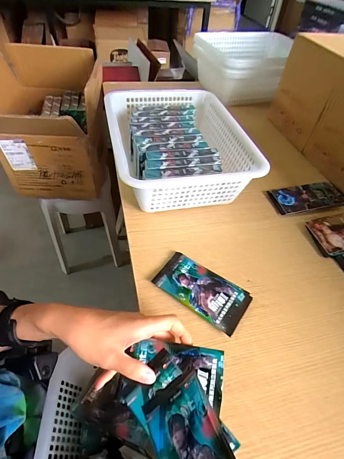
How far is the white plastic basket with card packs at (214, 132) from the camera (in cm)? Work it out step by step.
Opposite edges: (115, 163), (269, 163)
True span ≈ 33.7 cm
Apparent span = 269 - 115 = 154 px
Focal length ≈ 270 px
Depth = focal length * true span / apparent span = 270 * 33.7 / 154 = 59.1 cm
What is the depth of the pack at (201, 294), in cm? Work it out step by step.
Opposite edges: (163, 266), (242, 317)
True span ≈ 14.5 cm
Apparent span = sqrt((242 - 163)^2 + (317 - 266)^2) = 94 px
Depth = focal length * true span / apparent span = 270 * 14.5 / 94 = 41.6 cm
